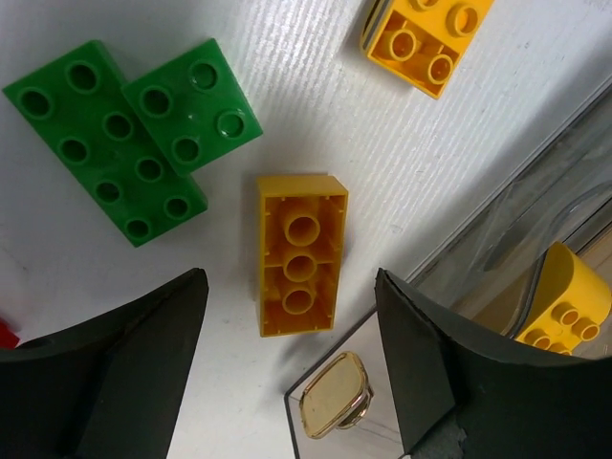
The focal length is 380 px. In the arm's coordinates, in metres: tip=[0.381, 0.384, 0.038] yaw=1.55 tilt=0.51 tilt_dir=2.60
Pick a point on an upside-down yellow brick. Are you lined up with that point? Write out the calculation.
Upside-down yellow brick: at (299, 253)
Where the gripper would land: (290, 276)
Gap right in the image ~ 0.003 m
Gap up in the image ~ 0.012 m
Image right, in the arm's axes = (cos(yaw), sin(yaw)) = (cos(1.55), sin(1.55)) = (0.021, 1.000)
Image up, in the arm's axes = (-sin(yaw), cos(yaw)) = (-1.000, 0.021)
Move = gap right * image right + gap up * image up = 0.003 * (0.021, 1.000) + 0.012 * (-1.000, 0.021) = (-0.012, 0.003) m
New position = tip + move = (0.381, 0.384) + (-0.012, 0.003) = (0.369, 0.387) m
Length of the move = sqrt((-0.012)**2 + 0.003**2) = 0.012 m
Lined up (within 0.02 m)? 0.012 < 0.02, so yes
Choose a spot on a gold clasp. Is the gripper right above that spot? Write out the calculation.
Gold clasp: at (333, 408)
Where the gripper would land: (290, 276)
Gap right in the image ~ 0.013 m
Gap up in the image ~ -0.056 m
Image right, in the arm's axes = (cos(yaw), sin(yaw)) = (cos(1.55), sin(1.55)) = (0.021, 1.000)
Image up, in the arm's axes = (-sin(yaw), cos(yaw)) = (-1.000, 0.021)
Move = gap right * image right + gap up * image up = 0.013 * (0.021, 1.000) + (-0.056) * (-1.000, 0.021) = (0.056, 0.012) m
New position = tip + move = (0.381, 0.384) + (0.056, 0.012) = (0.437, 0.396) m
Length of the move = sqrt(0.056**2 + 0.012**2) = 0.057 m
Lined up (within 0.02 m)? 0.057 >= 0.02, so no
